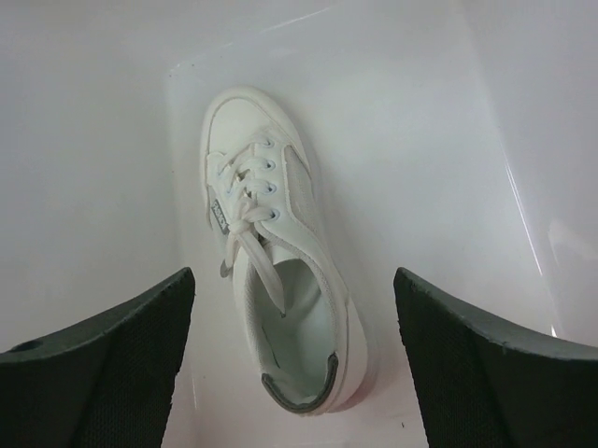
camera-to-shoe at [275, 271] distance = 20 cm
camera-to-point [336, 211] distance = 27 cm
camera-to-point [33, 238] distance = 20 cm
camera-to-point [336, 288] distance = 20 cm
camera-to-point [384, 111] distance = 28 cm
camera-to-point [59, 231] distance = 21 cm
